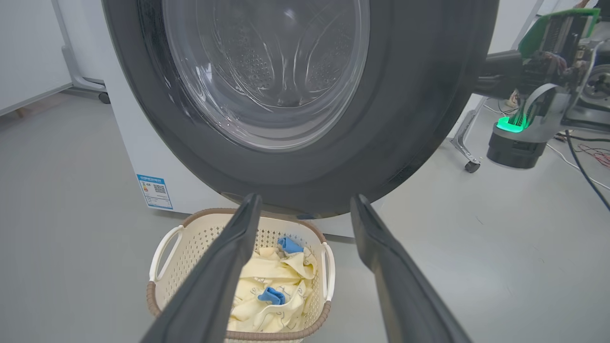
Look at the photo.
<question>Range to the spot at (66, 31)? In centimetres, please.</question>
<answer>95.0 cm</answer>
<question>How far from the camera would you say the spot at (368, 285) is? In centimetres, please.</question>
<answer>55.7 cm</answer>
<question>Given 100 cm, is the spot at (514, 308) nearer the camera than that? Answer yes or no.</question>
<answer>yes</answer>
